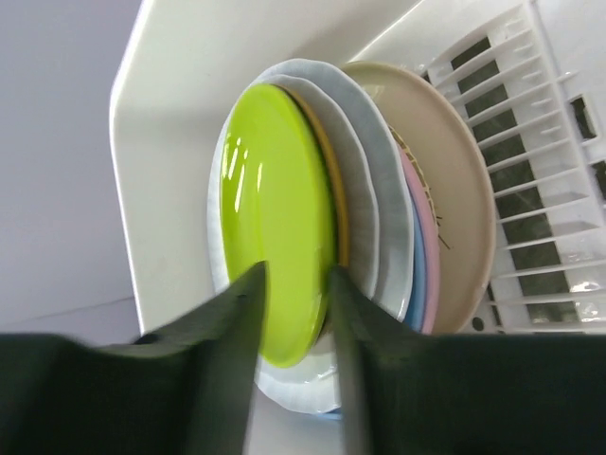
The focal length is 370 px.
The lime green plate located at (275, 218) — depth? Use mm. Number only.

182

Tell me how much more distant point (127, 162) is than point (535, 52). Use mm. Number only.

122

depth from camera for the plastic bin located at (180, 104)
Use mm. Number only.

290

what is distance between the plastic bin located at (180, 104) and point (535, 52)
Use mm. Number only.

239

Of point (563, 66) and point (470, 204), which one is farther from the camera?

point (470, 204)

Give me the depth of point (554, 168). Use mm. Number only.

180

